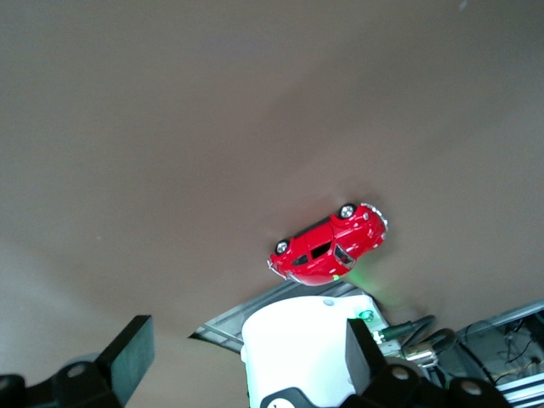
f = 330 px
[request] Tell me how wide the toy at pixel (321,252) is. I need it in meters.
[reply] 0.051 m
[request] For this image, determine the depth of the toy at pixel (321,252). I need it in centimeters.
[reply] 27.5 cm
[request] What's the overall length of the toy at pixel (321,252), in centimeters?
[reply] 10.6 cm
